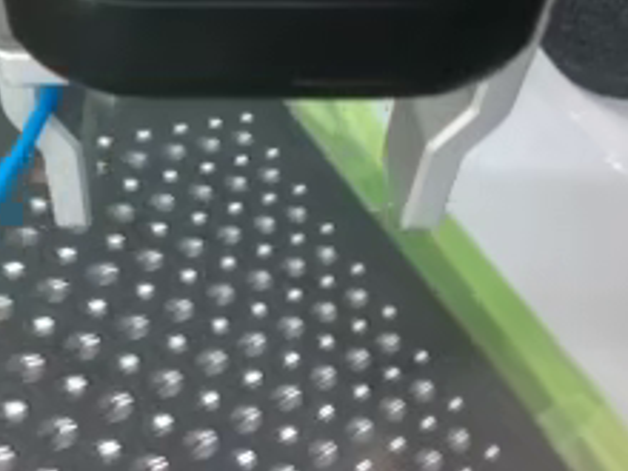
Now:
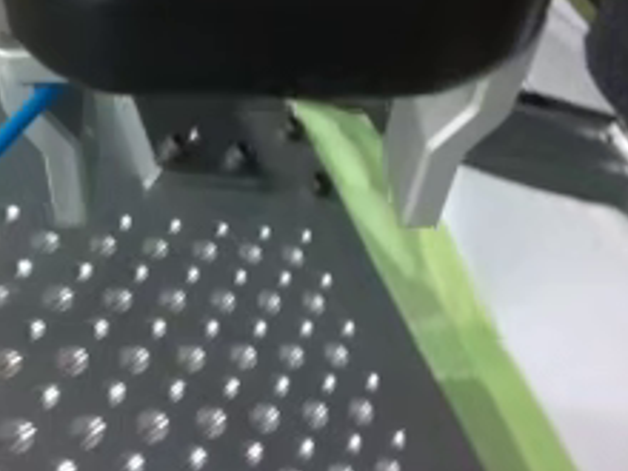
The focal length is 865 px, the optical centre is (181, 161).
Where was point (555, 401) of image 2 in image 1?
[464, 219]
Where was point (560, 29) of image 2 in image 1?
out of view
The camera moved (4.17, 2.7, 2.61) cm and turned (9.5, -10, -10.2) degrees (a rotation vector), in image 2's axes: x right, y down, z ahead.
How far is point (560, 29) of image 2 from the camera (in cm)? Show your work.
In image 1: out of view, so can't triangulate
Depth ≈ 67.6 cm
